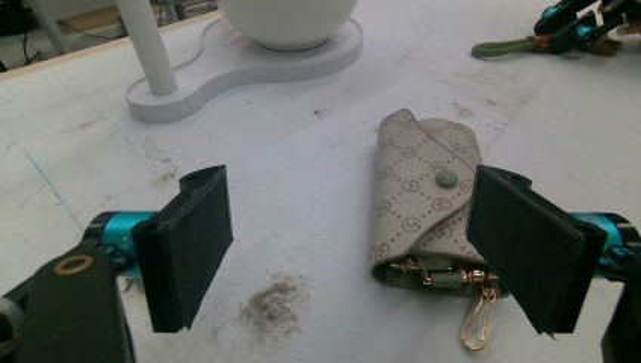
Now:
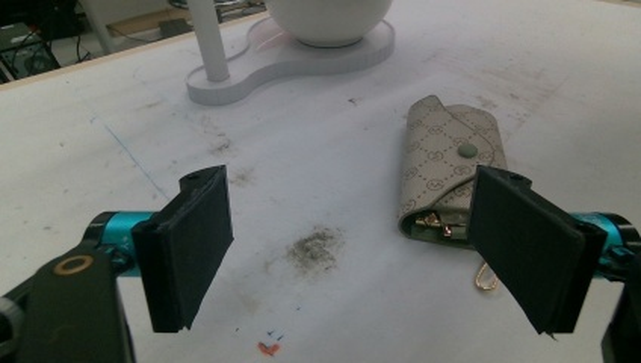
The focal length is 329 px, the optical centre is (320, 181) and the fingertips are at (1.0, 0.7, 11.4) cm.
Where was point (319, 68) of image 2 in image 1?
[281, 75]
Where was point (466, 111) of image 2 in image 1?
[442, 126]
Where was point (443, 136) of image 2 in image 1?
[418, 161]
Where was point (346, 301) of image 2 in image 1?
out of view
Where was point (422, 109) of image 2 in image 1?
[394, 126]
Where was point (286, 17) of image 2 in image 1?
[240, 18]
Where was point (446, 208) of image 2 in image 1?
[425, 252]
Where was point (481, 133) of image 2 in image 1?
[460, 155]
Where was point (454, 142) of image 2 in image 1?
[431, 168]
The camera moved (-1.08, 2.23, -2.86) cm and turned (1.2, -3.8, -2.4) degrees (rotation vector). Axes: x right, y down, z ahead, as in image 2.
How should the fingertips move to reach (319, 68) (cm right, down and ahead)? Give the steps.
Same point in image 1: (281, 75)
Lens distortion: small
Without the rotation = (281, 75) rotated by (-1.2, 3.8, 2.4) degrees = (307, 82)
Parallax in y = 82 - 68 = 14 px
Pixels from centre = 82 - 181 = -99 px
Depth = (focal length * move down - pixels from centre * move ahead) / parallax = (329 * 2.23 - (-99) * (-2.86)) / 14 = (733.67 - 283.14) / 14 = 450.53 / 14 = 32.2 cm
Right of the camera = (x - centre x) * depth / focal length = (319 - 320) * 32.2 / 329 = -0.1 cm
Down from the camera = (y - centre y) * depth / focal length = (68 - 181) * 32.2 / 329 = -11.1 cm
From the fingertips = (right, down, depth) - fingertips = (-0.1, -11.1, 32.2) - (1.0, 0.7, 11.4) = (-1.1, -11.8, 20.8) cm
Between the fingers? no
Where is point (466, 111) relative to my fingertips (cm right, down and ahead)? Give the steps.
Same point in image 1: (442, 126)
Lens distortion: small
Without the rotation = (442, 126) rotated by (-1.2, 3.8, 2.4) degrees = (469, 137)
Parallax in y = 137 - 111 = 26 px
Pixels from centre = 137 - 181 = -44 px
Depth = (focal length * move down - pixels from centre * move ahead) / parallax = (329 * 2.23 - (-44) * (-2.86)) / 26 = (733.67 - 125.84) / 26 = 607.83 / 26 = 23.4 cm
Right of the camera = (x - centre x) * depth / focal length = (466 - 320) * 23.4 / 329 = 10.4 cm
Down from the camera = (y - centre y) * depth / focal length = (111 - 181) * 23.4 / 329 = -5.0 cm
From the fingertips = (right, down, depth) - fingertips = (10.4, -5.0, 23.4) - (1.0, 0.7, 11.4) = (9.4, -5.7, 12.0) cm
Between the fingers? no
